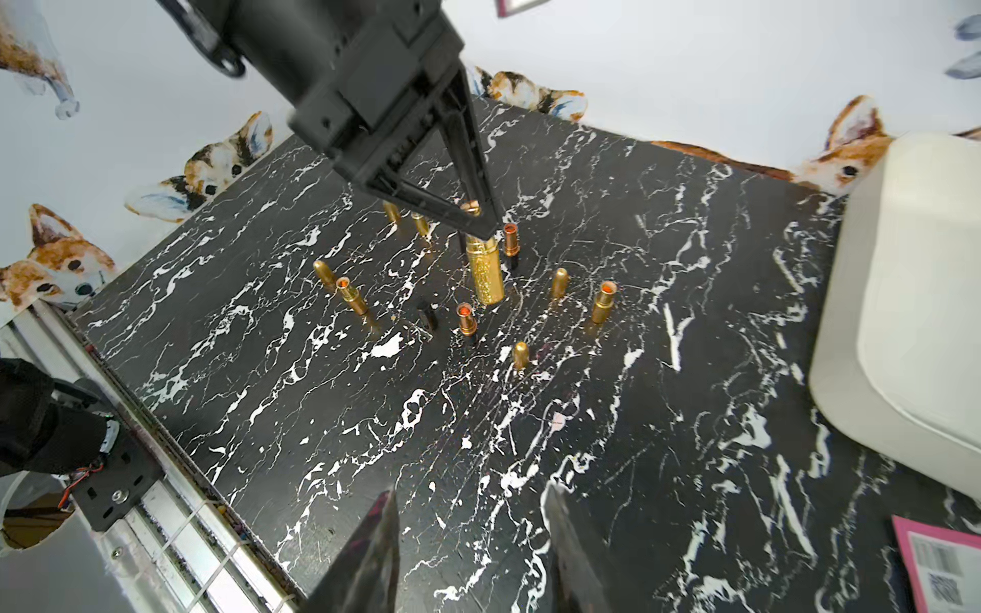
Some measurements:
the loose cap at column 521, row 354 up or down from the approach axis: down
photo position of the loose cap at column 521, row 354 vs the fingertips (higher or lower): higher
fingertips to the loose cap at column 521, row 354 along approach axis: 25.5 centimeters
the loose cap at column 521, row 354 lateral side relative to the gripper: right
